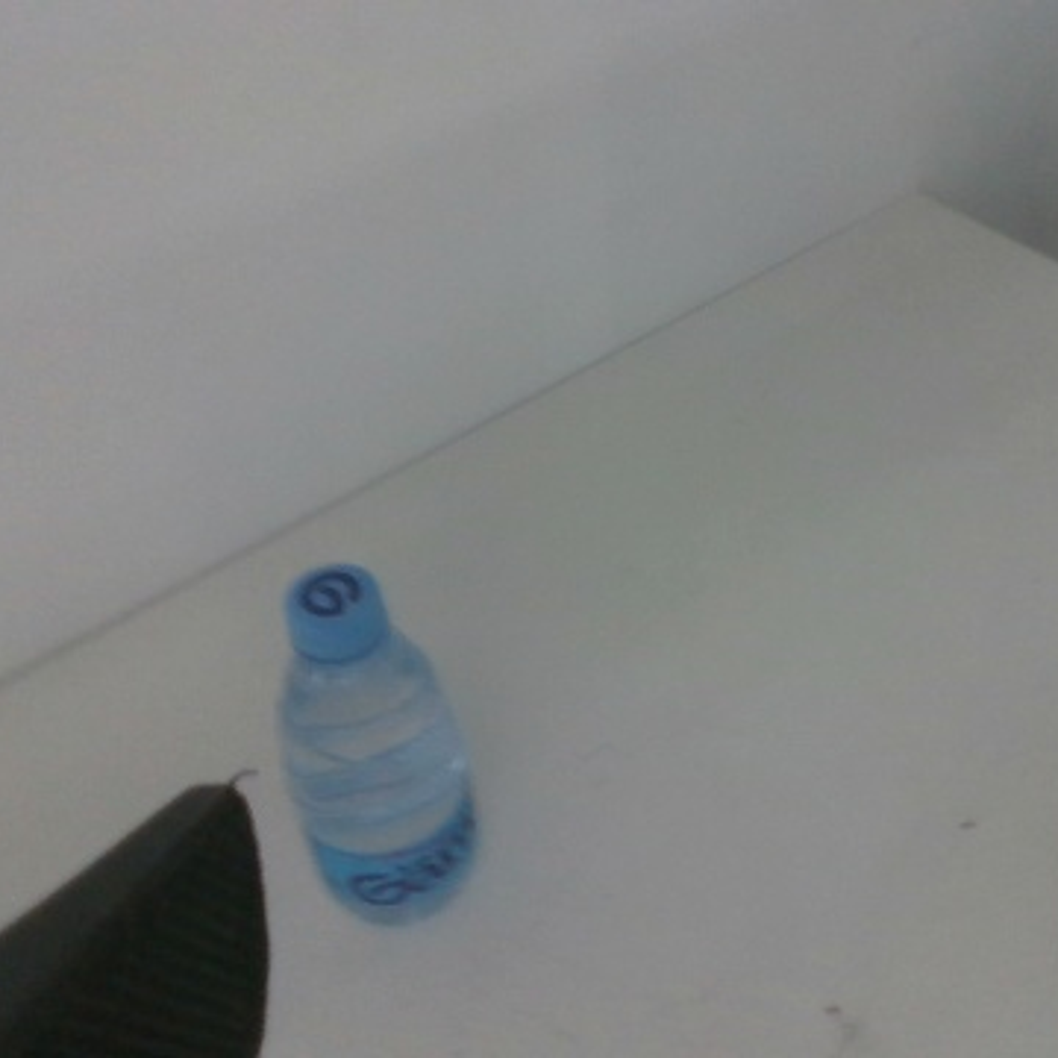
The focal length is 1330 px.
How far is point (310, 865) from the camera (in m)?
0.568
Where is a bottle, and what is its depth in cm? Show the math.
Position in the image: (365, 718)
Endpoints: (286, 773), (452, 712)
Size in the image = √((452 - 286)² + (773 - 712)²) = 177 px
Real size ≈ 6.2 cm
Depth = focal length × real size / size in the image = 1330 × 6.2 / 177 = 46.6 cm
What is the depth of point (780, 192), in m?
0.821
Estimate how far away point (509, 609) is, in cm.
67.4
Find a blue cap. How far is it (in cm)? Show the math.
Position in the image: (333, 603)
Endpoints: (286, 612), (386, 612)
Size in the image = 386 - 286 = 100 px
Real size ≈ 3.2 cm
Depth = focal length × real size / size in the image = 1330 × 3.2 / 100 = 42.6 cm
